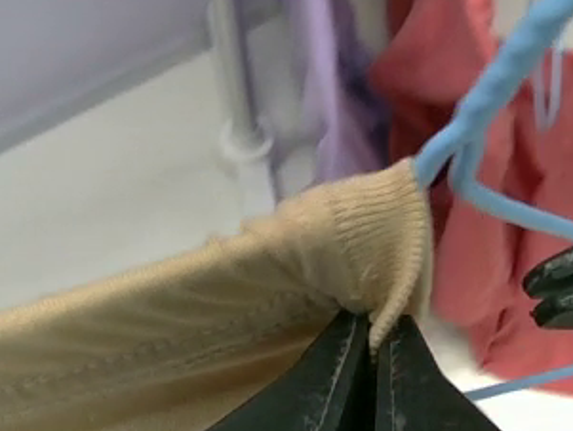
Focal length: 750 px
Which one is less deep in the scene, the spot at (132, 164) or the spot at (545, 357)? Use a full sentence. The spot at (132, 164) and the spot at (545, 357) differ in depth, and the closer of them is the spot at (545, 357).
how about the spot at (219, 225), is it farther than 15 inches from the camera
Write 1 for yes and 0 for no. 1
the spot at (14, 414) further from lens than the spot at (532, 142)
Write 1 for yes and 0 for no. 0
If I'm looking through this camera, how far away is the spot at (124, 4)? Use a full sentence. The spot at (124, 4) appears at a camera distance of 30.4 inches.
How far away from the viewer does the spot at (227, 140) sit? Use a full sentence. Seen from the camera, the spot at (227, 140) lies at a depth of 29.5 inches.
